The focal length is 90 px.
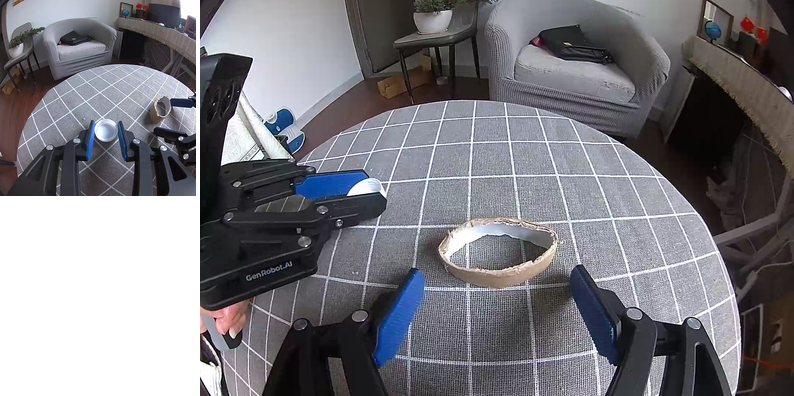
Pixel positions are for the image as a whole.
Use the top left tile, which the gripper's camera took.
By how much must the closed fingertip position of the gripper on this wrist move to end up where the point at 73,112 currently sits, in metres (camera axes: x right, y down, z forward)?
(-0.051, -0.014, 0.015)

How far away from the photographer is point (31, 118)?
0.434 ft

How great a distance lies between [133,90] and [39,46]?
1.451 metres

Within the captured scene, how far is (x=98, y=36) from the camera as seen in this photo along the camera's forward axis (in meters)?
0.879

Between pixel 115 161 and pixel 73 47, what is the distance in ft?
3.076

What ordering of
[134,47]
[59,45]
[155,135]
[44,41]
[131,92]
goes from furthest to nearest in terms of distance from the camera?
[134,47], [59,45], [44,41], [131,92], [155,135]

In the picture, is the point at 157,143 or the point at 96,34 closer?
the point at 157,143

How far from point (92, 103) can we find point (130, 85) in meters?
0.092

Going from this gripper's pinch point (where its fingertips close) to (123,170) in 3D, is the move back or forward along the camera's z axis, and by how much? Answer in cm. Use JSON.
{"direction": "back", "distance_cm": 4.3}

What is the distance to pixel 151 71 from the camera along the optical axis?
0.768 feet

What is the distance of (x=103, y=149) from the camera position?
0.353 feet

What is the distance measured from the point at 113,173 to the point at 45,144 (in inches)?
3.96

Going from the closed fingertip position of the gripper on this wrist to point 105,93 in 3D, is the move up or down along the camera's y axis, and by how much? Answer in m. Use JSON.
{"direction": "up", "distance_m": 0.046}

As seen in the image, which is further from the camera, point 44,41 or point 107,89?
point 44,41

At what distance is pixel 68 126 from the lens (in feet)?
0.422

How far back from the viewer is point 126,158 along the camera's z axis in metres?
0.060

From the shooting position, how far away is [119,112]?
14.5 cm

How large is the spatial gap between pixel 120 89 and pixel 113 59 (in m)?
1.350

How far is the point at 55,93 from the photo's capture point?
0.561 feet

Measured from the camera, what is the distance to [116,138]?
0.117m

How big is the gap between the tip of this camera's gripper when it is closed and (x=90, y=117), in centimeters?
2.6

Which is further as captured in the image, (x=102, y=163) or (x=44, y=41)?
(x=44, y=41)

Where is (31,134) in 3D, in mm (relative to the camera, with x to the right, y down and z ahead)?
(-109, 57, 114)

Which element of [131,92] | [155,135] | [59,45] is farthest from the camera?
[59,45]

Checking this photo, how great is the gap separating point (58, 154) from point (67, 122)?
7.3 centimetres

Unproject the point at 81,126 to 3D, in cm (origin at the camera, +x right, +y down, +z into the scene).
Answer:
(-2.4, 4.2, 12.9)

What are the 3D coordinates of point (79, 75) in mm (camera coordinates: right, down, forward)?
(-43, -52, 208)
